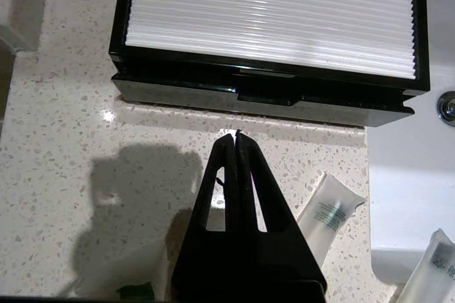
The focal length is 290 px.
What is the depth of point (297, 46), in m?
0.18
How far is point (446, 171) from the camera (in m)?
0.42
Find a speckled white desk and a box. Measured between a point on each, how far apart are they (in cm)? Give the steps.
Speckled white desk: pixel (61, 141), depth ≈ 23.3 cm
Box: pixel (267, 91), depth ≈ 19.9 cm
Offset across the image ≈ 16.5 cm
Depth offset = 23.3 − 19.9 = 3.4 cm
Total distance = √(offset across the image² + depth offset²) = √(16.5² + 3.4²) = 16.8 cm
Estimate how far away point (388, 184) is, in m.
0.41
